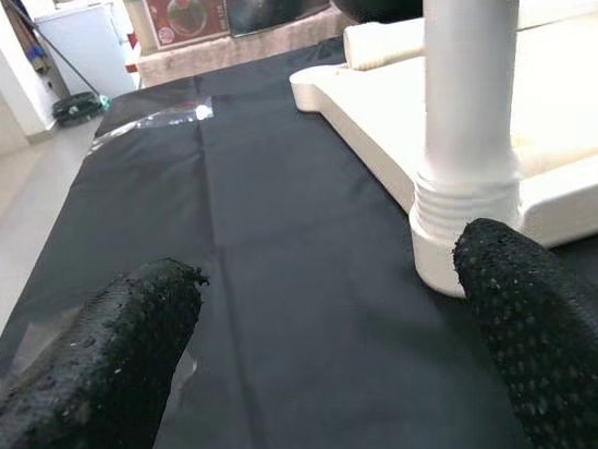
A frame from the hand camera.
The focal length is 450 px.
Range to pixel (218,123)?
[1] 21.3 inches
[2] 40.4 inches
1
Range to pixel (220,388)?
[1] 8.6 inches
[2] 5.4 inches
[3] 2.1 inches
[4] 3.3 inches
1
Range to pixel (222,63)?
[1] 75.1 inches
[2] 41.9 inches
2
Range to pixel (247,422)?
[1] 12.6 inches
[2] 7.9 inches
2
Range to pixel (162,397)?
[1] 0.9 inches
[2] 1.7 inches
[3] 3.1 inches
3
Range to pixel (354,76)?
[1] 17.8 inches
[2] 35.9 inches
1
